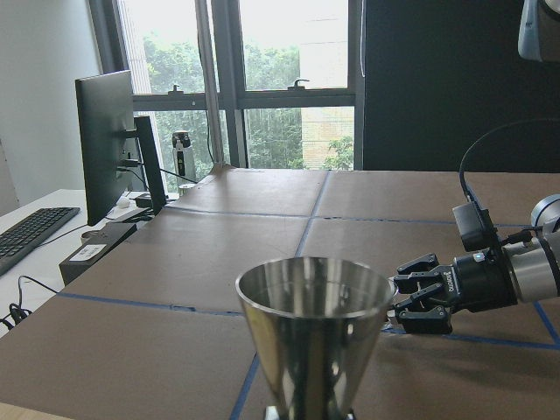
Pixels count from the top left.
Let me know how far beyond the spot at pixel (110, 380) the spot at pixel (48, 339) sits along the viewing direction.

3.2 in

quick q: the spot at pixel (277, 178) under 20 in from the cam? (Y/N)

N

Is it the spot at pixel (77, 213) or the spot at pixel (68, 313) that's closer to the camera?

the spot at pixel (68, 313)

camera to the spot at pixel (189, 148) distance pls

54.5 in

